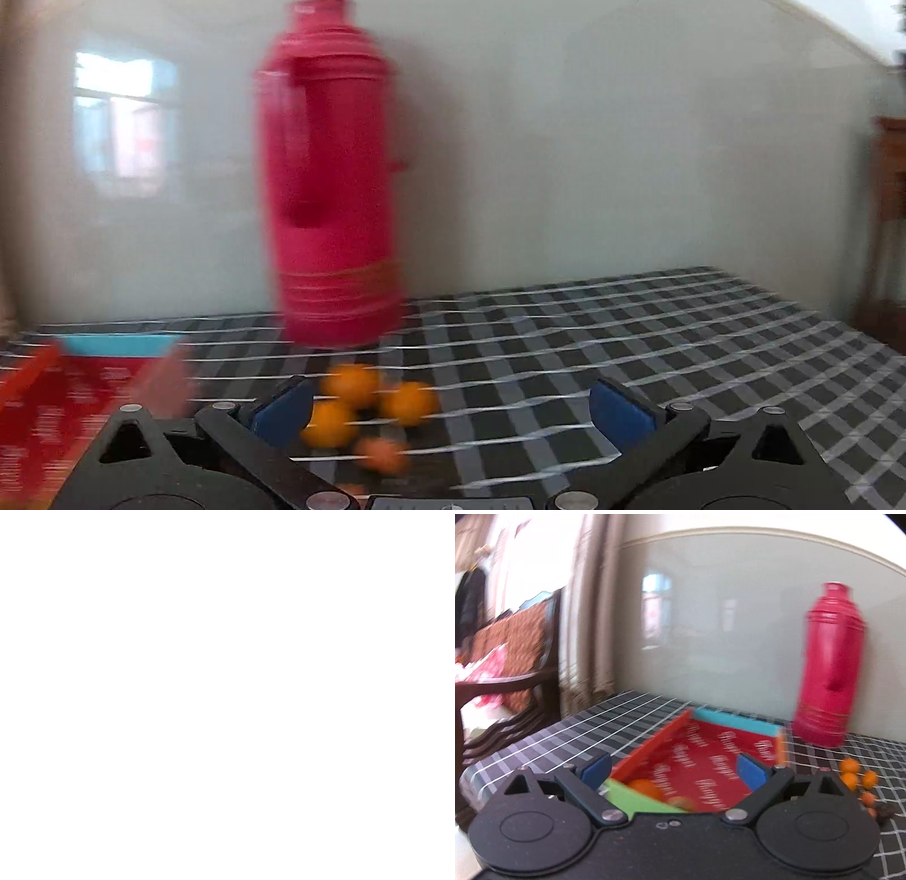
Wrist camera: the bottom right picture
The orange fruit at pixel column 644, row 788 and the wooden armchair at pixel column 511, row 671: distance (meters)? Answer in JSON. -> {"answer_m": 0.900}
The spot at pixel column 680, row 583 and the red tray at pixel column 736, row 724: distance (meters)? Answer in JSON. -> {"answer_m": 0.454}
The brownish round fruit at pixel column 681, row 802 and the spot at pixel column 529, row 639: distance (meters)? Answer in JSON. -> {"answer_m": 0.846}
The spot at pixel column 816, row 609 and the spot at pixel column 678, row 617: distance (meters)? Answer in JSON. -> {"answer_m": 0.387}
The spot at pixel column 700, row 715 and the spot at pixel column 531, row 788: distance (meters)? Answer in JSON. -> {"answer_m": 0.327}
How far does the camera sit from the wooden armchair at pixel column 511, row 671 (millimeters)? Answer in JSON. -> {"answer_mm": 715}
